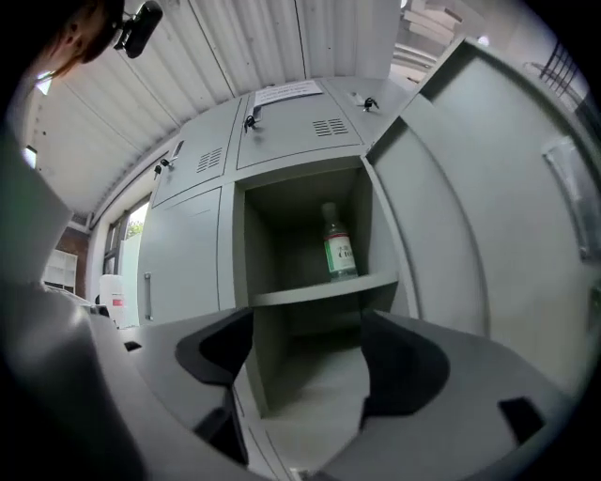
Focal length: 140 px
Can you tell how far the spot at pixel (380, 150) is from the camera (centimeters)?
19.7
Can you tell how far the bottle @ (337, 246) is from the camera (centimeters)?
32.2
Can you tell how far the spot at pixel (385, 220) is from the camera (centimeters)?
23.1
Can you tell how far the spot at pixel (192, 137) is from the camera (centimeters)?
33.7
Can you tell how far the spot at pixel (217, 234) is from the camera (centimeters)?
22.0
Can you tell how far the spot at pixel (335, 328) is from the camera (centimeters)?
48.7
